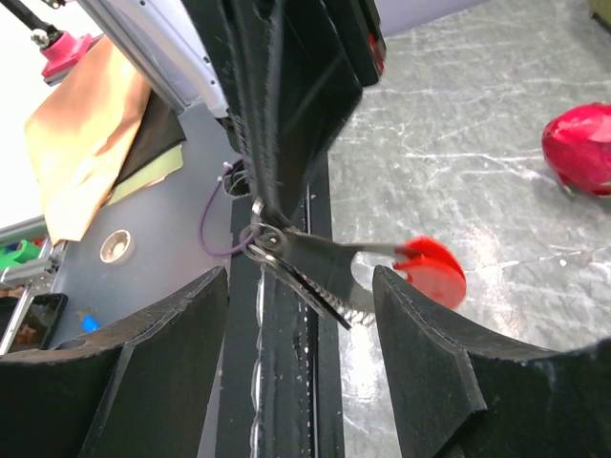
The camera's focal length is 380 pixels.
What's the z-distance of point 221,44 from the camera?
146 millimetres
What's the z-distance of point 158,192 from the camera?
714 millimetres
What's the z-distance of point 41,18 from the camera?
1155 millimetres
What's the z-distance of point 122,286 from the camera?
616 millimetres
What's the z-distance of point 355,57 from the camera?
170 millimetres
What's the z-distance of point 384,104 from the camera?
621 millimetres
